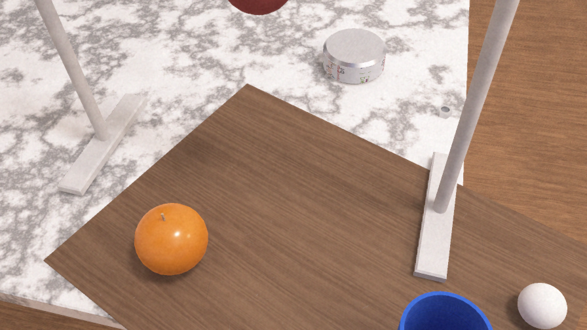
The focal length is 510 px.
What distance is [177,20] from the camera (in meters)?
0.794

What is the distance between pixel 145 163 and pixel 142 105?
0.094m

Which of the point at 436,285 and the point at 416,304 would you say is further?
the point at 436,285

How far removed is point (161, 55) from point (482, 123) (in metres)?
1.152

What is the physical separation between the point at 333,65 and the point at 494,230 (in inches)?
11.46

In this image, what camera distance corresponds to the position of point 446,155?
0.582 metres

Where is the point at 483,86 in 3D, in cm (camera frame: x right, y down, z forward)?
(14.8, -6.1, 39.9)

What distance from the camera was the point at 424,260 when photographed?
1.627 ft

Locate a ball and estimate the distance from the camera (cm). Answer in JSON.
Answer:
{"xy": [542, 306], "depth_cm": 43.7}

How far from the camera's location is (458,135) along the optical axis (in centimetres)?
44.5

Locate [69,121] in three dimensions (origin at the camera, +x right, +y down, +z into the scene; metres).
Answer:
(-0.288, -0.056, 0.655)

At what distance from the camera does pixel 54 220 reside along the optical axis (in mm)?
556

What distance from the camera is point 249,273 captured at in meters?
0.506

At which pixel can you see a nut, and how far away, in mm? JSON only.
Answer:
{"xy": [445, 109], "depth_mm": 646}

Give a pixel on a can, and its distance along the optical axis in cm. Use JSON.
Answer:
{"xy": [354, 55], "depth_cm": 67.0}

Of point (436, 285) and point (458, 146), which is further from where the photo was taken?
point (436, 285)

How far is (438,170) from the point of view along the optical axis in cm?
56.8

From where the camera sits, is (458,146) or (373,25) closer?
(458,146)

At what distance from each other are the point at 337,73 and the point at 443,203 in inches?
9.65

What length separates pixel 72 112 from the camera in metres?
0.665
